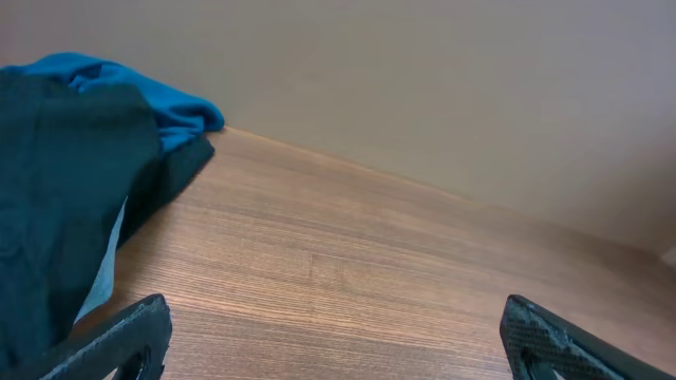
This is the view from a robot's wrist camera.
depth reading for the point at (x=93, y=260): 8.7 inches
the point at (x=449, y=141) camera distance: 25.5 inches
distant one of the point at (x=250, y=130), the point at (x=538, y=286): The point at (x=250, y=130)
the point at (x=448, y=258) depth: 19.2 inches
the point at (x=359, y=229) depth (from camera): 18.4 inches
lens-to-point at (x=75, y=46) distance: 20.0 inches
